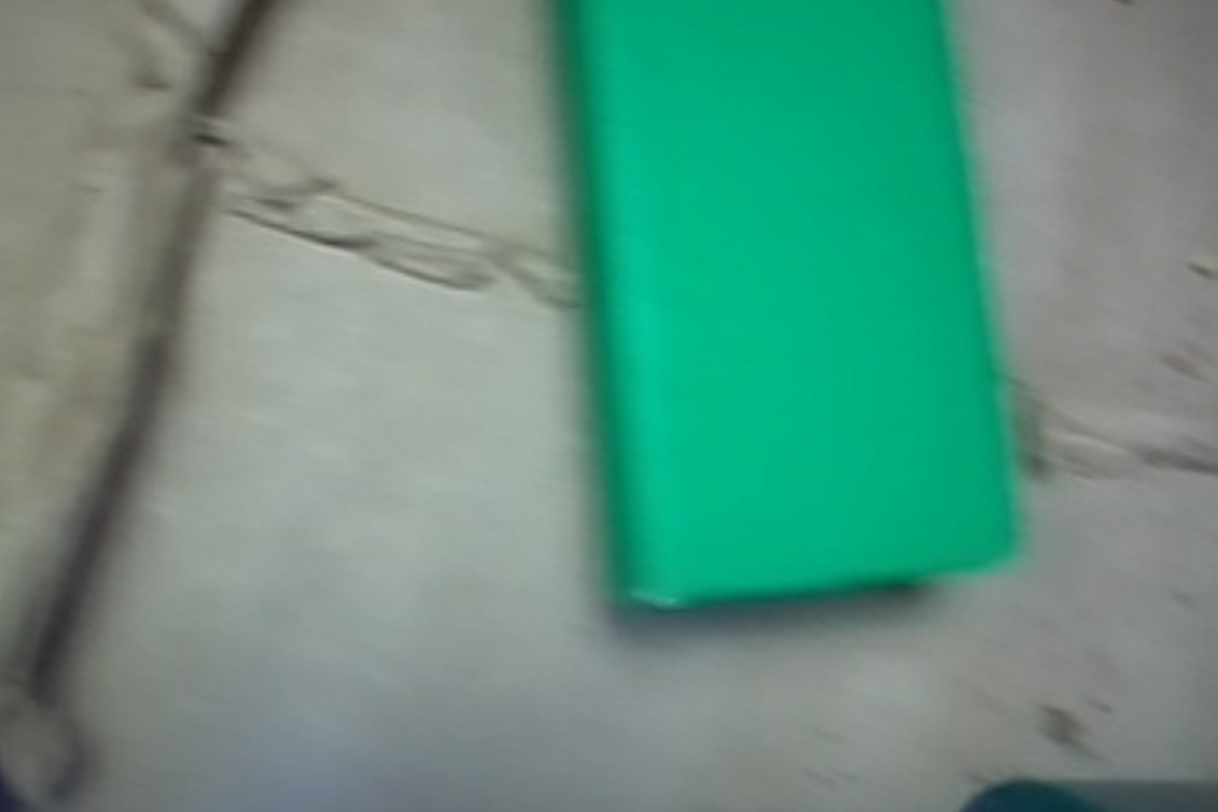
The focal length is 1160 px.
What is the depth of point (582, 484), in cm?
9.5
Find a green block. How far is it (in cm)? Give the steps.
Position in the image: (803, 397)
Edge pixels: (585, 213), (968, 178)
Size in the image = sqrt((968 - 585)**2 + (213 - 178)**2) = 385 px
True size ~ 2.8 cm
Distance = focal length * true size / size in the image = 1160 * 2.8 / 385 = 8.4 cm
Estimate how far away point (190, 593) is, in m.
0.091
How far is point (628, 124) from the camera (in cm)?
8.3
